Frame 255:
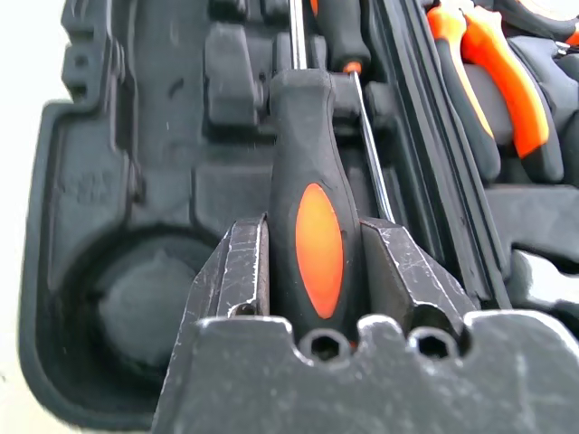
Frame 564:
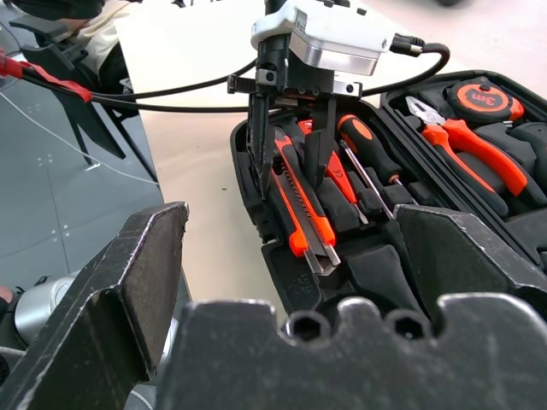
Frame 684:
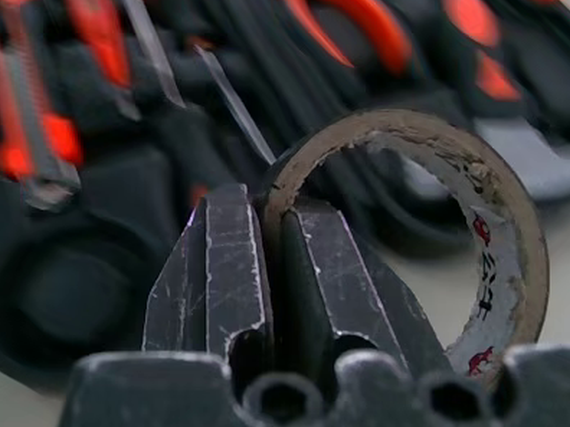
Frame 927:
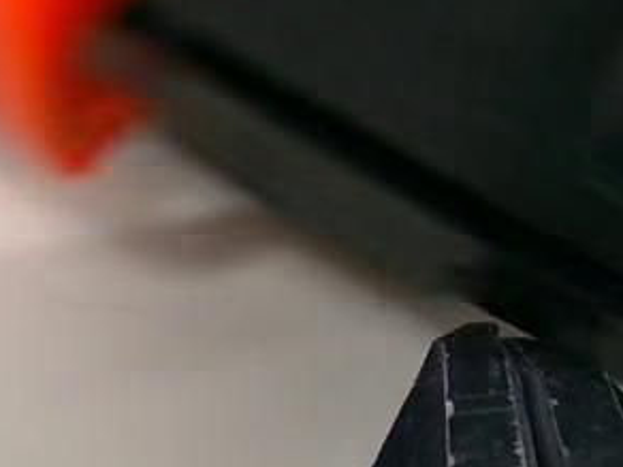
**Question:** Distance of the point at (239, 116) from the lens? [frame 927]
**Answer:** 7.7 cm

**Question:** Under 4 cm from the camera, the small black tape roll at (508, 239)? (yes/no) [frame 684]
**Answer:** No

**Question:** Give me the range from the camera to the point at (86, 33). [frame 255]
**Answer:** 13.8 cm

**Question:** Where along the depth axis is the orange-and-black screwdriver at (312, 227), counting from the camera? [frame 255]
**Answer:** 8.0 cm

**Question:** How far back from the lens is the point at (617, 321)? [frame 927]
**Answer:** 7.0 cm

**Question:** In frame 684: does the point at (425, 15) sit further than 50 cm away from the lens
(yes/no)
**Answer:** No

